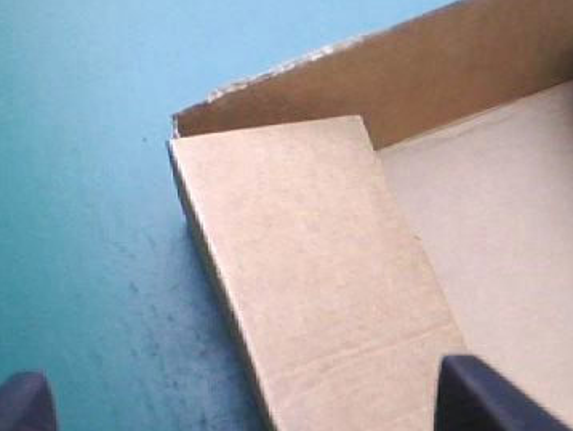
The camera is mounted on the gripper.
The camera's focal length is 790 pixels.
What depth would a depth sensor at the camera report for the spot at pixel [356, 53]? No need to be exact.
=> 28 centimeters.
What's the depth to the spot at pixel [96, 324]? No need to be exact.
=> 38 centimeters.
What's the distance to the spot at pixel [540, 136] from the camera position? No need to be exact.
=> 41 centimeters.
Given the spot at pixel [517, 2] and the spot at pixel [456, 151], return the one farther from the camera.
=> The spot at pixel [456, 151].
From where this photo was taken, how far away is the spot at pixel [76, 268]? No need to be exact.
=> 39 centimeters.
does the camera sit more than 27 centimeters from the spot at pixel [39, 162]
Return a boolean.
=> True
